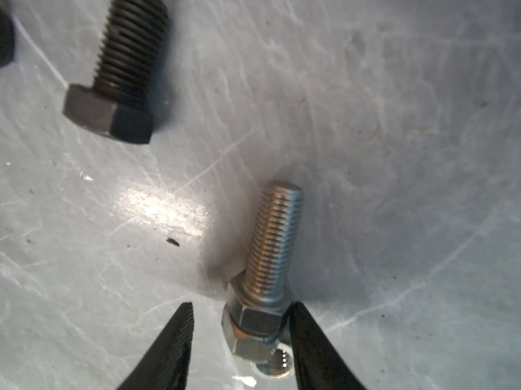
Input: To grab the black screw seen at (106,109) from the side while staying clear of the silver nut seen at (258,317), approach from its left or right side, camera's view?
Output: left
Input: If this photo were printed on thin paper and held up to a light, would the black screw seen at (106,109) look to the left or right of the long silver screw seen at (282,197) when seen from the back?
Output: right
